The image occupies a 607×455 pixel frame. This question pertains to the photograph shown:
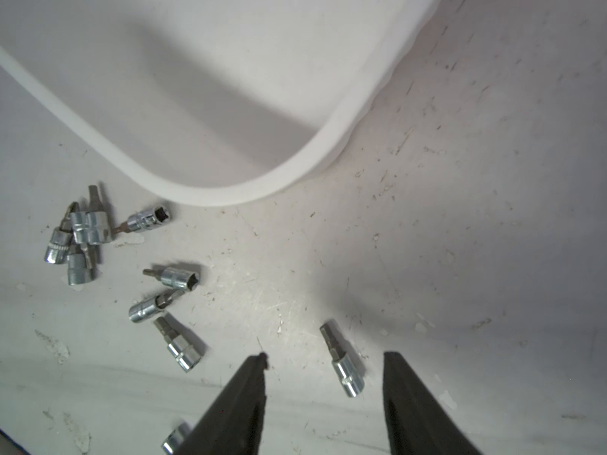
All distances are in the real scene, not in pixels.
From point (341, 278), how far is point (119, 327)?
0.147 meters

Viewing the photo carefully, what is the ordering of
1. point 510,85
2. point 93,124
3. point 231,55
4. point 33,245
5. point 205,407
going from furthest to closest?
1. point 33,245
2. point 205,407
3. point 231,55
4. point 510,85
5. point 93,124

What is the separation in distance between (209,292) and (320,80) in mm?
125

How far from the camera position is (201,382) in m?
0.160

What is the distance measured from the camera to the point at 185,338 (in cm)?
16.1

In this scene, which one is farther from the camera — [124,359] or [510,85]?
[124,359]

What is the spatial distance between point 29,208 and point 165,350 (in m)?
0.132

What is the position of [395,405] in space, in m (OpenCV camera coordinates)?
(0.030, 0.053, 0.081)

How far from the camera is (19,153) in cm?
18.6

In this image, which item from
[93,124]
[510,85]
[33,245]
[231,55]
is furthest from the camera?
[33,245]

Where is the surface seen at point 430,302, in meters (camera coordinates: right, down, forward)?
(0.064, 0.035, 0.124)

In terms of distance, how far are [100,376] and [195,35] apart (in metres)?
0.207

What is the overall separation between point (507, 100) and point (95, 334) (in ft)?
0.877

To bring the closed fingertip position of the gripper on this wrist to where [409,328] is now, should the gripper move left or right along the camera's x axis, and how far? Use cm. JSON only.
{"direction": "right", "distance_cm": 4.7}

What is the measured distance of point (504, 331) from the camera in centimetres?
11.6

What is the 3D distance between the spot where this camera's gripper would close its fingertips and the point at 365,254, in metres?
0.056

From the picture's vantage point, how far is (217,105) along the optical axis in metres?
0.142

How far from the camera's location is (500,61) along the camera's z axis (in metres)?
0.109

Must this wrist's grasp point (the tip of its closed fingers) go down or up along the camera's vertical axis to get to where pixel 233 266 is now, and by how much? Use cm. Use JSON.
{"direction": "up", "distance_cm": 2.8}

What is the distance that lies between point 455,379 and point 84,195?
0.240 meters

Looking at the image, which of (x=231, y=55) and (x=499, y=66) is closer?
(x=499, y=66)

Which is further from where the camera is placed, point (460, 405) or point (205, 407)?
point (205, 407)

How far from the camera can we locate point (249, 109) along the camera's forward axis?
137 mm

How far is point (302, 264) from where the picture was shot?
0.139m

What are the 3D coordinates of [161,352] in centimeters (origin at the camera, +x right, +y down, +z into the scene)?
(-8.8, 7.2, 16.6)

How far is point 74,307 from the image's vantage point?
18.2 cm

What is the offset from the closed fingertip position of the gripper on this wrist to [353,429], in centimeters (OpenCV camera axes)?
(2.0, 5.3, 4.2)
